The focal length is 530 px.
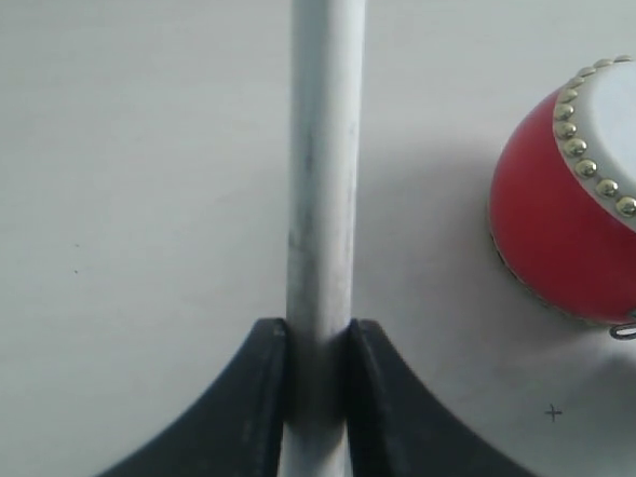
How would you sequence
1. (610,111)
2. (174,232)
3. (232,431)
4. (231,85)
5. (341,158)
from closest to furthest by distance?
1. (232,431)
2. (341,158)
3. (610,111)
4. (174,232)
5. (231,85)

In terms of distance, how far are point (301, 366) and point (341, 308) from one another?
1.4 cm

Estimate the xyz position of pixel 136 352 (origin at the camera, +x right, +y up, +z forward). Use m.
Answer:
(-0.093, -0.058, 0.278)

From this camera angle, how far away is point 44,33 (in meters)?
0.372

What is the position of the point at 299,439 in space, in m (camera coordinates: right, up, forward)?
(-0.004, -0.040, 0.109)

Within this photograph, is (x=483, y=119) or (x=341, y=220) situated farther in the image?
(x=483, y=119)

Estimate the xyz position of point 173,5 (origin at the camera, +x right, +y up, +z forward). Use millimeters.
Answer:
(-111, 178, 403)

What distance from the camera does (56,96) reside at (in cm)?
34.7

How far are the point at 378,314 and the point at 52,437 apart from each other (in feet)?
0.569

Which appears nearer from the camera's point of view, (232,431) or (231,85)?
(232,431)

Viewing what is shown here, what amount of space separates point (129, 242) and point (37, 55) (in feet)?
0.532

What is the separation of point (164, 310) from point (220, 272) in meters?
0.037

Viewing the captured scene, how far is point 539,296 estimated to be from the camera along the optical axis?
0.314 metres

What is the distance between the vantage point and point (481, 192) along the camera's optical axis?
35.6 centimetres

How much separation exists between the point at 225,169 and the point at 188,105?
5.9cm

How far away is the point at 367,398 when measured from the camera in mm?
89

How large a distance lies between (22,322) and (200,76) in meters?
0.197

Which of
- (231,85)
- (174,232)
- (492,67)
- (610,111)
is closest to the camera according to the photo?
(610,111)

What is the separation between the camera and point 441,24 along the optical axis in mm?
433

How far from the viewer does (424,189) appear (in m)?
0.352

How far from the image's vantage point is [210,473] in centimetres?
6.4

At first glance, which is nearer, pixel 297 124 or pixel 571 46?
pixel 297 124

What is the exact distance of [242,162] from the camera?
1.123 ft
